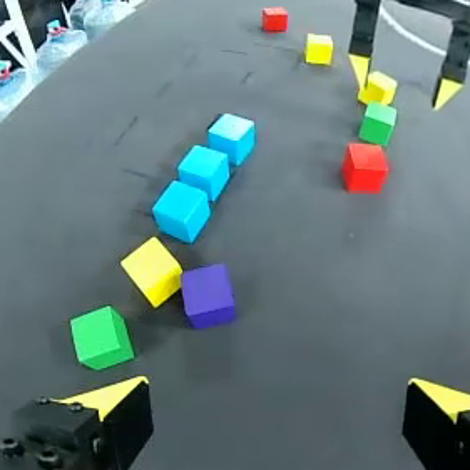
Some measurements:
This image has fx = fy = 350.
Which would be the incorrect pick if the instruction was 'take the one on the left in this view', the blue cube seen at column 181, row 209 or the red cube seen at column 367, row 163?
=> The red cube.
Moving a pointer leftward across the image, is the red cube seen at column 367, row 163 reached after the purple cube seen at column 206, row 285?
=> No.
For the quickest grab of the green cube seen at column 99, row 332, should the gripper parked at the left or right edge of the picture be used?
=> Left.
Which side edge, right or left, would the yellow cube seen at column 154, row 271 leave the frame through if it took the shortest horizontal path out?
=> Left.
